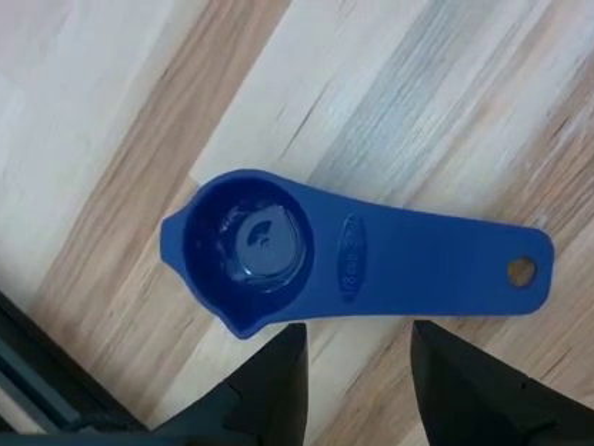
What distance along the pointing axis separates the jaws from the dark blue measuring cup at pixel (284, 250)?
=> Around 69mm.
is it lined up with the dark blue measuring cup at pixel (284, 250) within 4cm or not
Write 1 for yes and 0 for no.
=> 1
